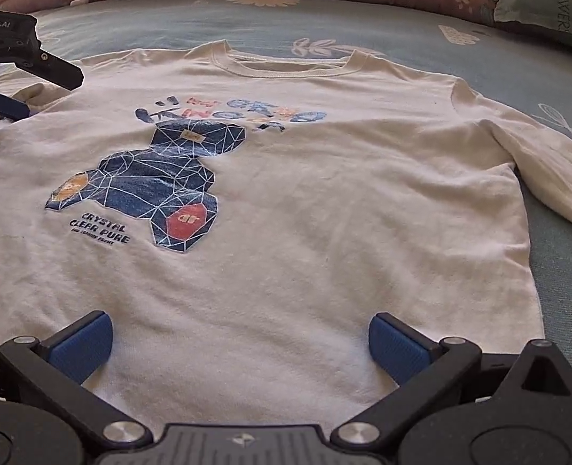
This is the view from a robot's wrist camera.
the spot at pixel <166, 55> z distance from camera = 42.0 centimeters
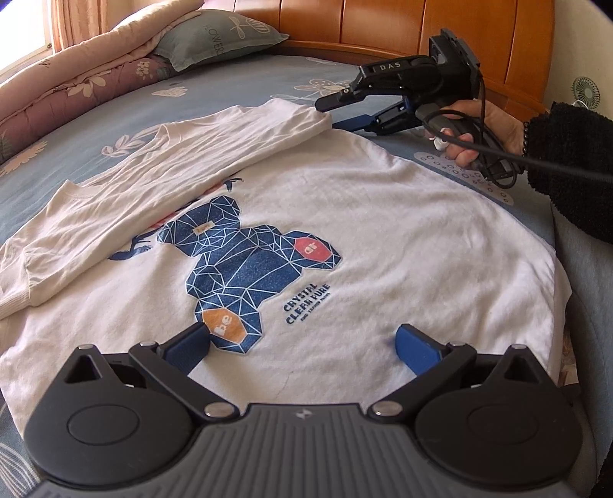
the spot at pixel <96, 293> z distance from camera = 16.1 centimeters
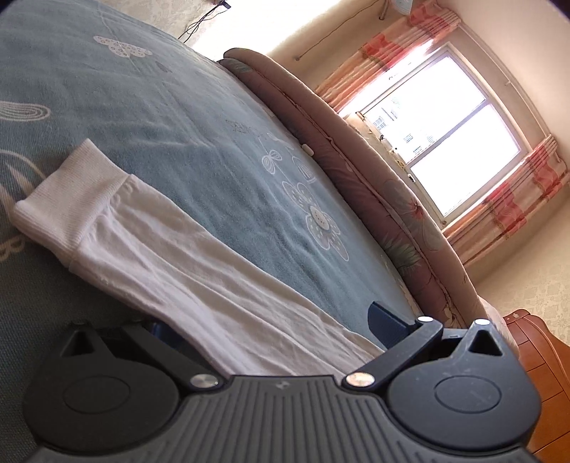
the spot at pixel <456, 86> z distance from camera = 192.6 centimeters
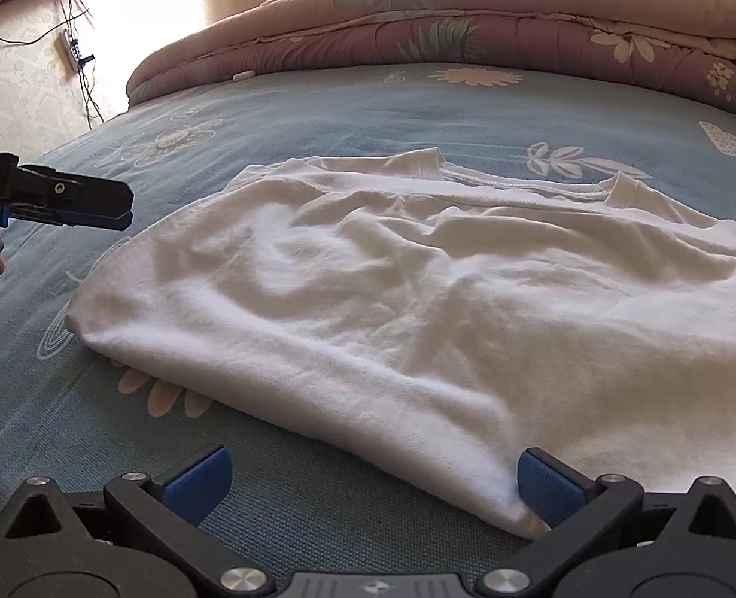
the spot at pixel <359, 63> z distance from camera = 86.0 centimeters
